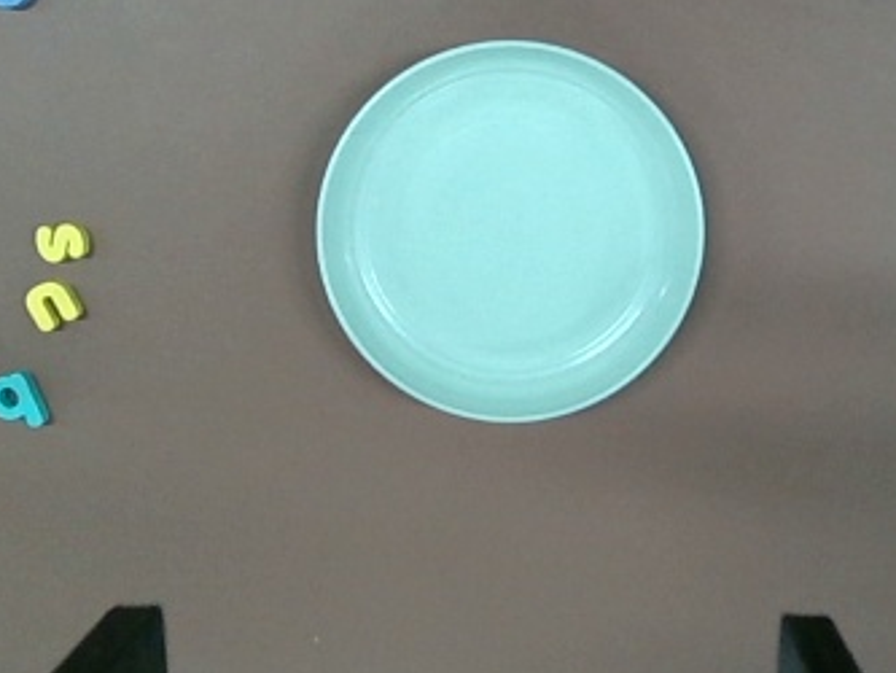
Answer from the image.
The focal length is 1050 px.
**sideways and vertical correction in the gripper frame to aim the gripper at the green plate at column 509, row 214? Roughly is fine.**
left by 7 mm / up by 37 mm

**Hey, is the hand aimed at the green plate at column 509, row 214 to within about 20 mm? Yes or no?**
no

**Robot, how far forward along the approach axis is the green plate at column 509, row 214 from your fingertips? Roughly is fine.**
397 mm

